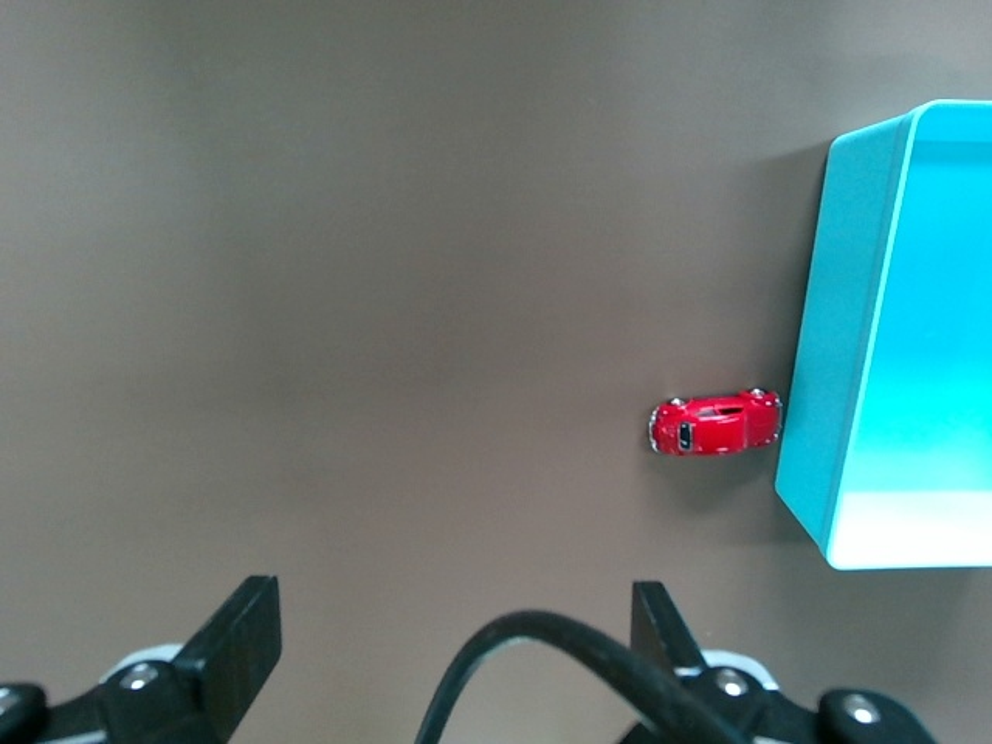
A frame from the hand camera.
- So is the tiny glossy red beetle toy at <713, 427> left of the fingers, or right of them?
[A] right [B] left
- [A]
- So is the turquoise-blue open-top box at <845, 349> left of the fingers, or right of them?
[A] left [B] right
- [B]
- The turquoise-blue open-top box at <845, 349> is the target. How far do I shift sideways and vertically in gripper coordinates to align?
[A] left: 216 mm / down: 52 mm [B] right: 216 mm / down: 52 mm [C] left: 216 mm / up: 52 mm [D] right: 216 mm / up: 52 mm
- [D]
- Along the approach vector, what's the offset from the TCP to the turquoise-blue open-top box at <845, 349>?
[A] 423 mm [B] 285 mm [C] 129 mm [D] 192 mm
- [D]
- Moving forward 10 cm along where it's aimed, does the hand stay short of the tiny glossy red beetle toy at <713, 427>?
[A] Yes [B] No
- [A]
